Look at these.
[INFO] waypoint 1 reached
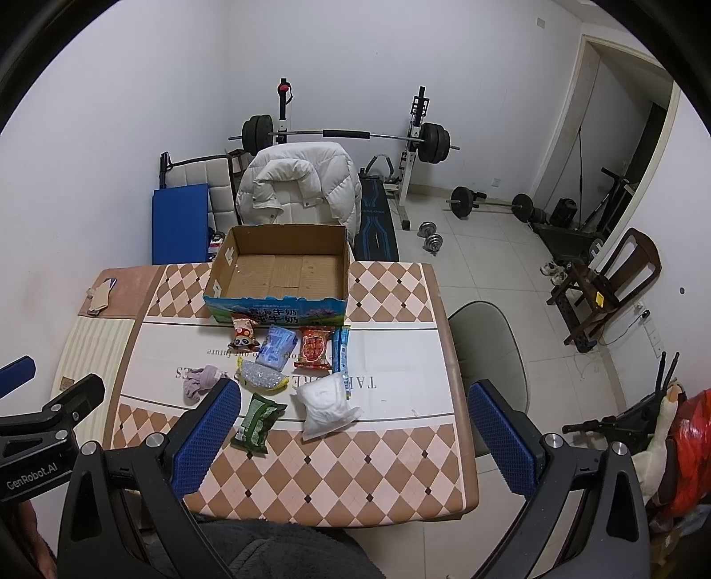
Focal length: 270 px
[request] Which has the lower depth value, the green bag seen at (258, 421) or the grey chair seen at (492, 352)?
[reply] green bag
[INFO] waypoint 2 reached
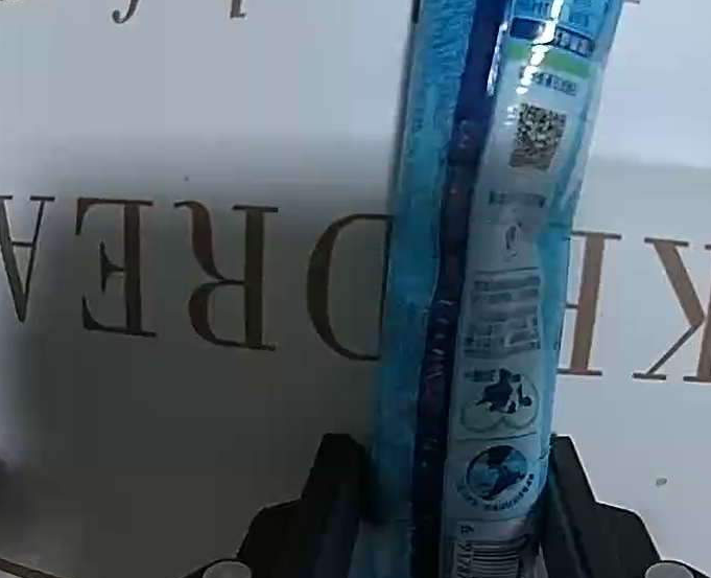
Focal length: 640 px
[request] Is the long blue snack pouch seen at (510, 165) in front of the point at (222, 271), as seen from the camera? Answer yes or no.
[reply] yes
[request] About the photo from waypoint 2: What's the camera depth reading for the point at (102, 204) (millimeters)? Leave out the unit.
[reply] 127
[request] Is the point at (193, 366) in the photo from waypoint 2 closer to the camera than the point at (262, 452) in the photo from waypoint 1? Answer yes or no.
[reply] yes
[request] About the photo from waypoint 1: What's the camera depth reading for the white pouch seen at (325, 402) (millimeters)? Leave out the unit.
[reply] 487
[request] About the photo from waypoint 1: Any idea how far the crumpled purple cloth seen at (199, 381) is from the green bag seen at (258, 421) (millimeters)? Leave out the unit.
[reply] 164
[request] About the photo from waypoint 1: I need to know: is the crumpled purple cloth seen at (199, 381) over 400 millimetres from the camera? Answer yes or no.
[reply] yes
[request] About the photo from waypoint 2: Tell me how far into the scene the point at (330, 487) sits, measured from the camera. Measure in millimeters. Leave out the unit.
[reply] 101
